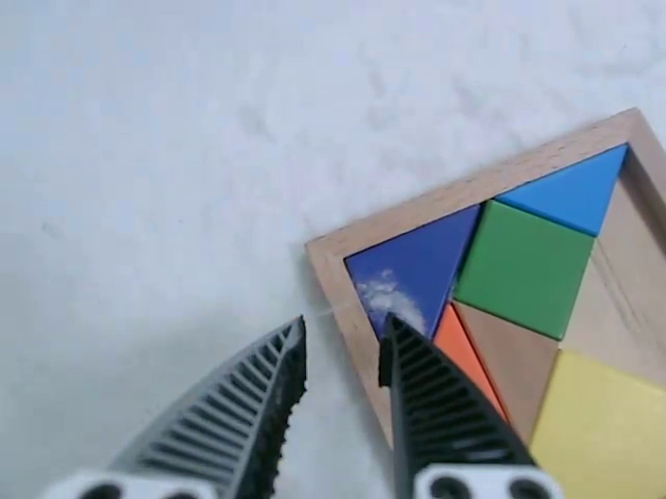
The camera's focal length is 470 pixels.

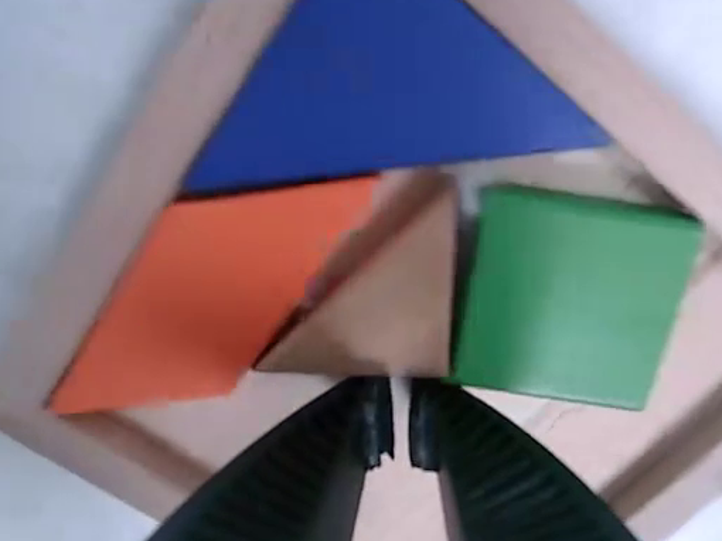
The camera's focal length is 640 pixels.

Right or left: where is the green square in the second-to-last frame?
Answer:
right
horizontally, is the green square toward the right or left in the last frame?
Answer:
right
